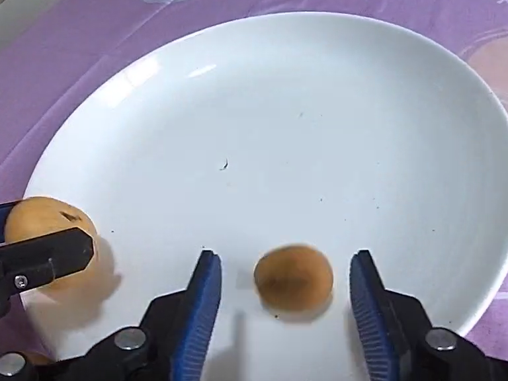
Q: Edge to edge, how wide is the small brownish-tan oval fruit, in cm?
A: About 3.1 cm
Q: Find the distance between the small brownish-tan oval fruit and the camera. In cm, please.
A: About 14.7 cm
